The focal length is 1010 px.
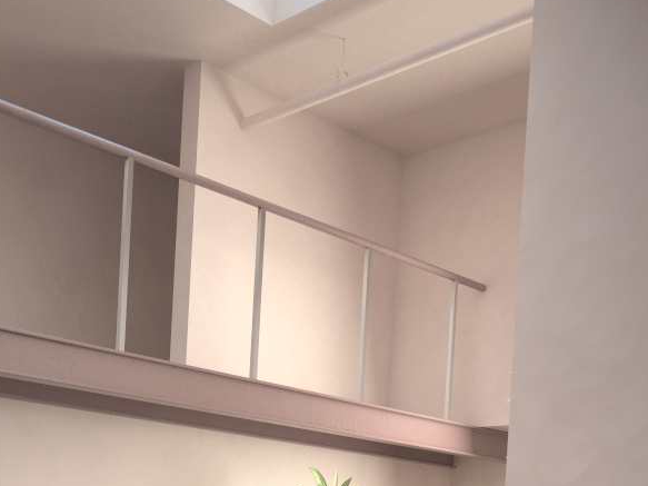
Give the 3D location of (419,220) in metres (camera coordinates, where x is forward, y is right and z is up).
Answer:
(7.78, 0.69, 0.14)

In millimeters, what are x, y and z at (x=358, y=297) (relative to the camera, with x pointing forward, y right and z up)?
(7466, 247, -378)

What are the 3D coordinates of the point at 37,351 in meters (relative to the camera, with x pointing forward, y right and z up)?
(4.60, -1.29, -0.47)

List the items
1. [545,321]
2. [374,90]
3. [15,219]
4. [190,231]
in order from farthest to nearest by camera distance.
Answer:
[15,219]
[374,90]
[190,231]
[545,321]

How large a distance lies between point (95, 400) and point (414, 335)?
2.76m

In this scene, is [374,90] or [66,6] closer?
[66,6]

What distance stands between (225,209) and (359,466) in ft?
6.43

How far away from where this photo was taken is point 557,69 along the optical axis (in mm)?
1508

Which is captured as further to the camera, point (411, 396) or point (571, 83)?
point (411, 396)

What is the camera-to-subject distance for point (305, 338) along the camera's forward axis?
7006 mm

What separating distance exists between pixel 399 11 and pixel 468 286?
1.85 meters

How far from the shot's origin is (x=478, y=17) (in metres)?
6.15

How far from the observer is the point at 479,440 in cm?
693

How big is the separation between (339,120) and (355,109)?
8.2 inches

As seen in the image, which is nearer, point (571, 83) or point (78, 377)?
point (571, 83)

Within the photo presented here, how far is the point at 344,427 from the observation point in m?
5.97

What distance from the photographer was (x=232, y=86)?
272 inches

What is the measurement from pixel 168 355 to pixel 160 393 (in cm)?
327

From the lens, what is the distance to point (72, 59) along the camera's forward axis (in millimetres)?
6827

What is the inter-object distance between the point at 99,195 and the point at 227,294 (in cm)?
200

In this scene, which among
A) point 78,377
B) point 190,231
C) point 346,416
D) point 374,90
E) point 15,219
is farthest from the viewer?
point 15,219

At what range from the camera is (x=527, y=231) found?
57.7 inches

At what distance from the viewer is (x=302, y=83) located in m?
6.99
